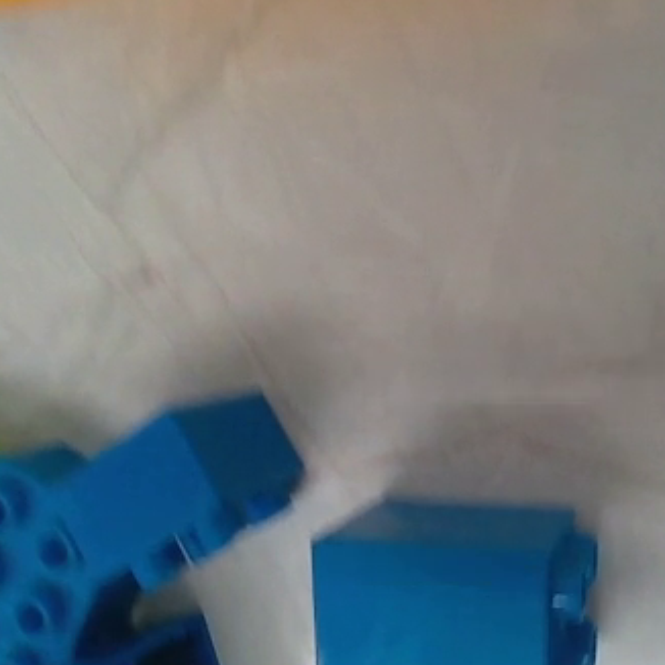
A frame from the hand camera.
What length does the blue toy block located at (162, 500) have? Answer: The physical length of the blue toy block located at (162, 500) comes to roughly 4cm.
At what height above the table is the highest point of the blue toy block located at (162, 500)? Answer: The top of the blue toy block located at (162, 500) is 3cm above the table.
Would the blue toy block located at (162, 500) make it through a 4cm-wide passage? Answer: yes
